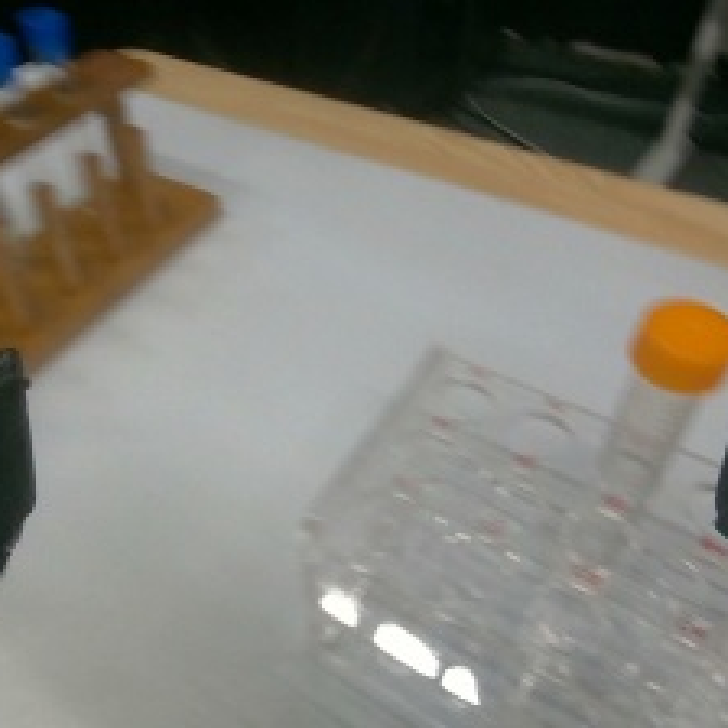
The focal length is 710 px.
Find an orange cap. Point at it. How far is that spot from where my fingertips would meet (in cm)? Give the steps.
Where the fingertips would meet: at (356, 391), depth ≈ 11.2 cm
Orange cap: at (687, 346), depth ≈ 15.2 cm
Forward = object depth − fingertip depth = 15.2 − 11.2 = 4.0 cm
Right of the fingertips ≈ 7.5 cm
Down from the fingertips ≈ -0.7 cm
Total distance = √(forward² + right² + down²) = √(4.0² + 7.5² + (-0.7)²) = 8.5 cm
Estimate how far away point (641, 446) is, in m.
0.175
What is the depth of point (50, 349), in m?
0.319
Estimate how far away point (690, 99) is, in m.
1.486
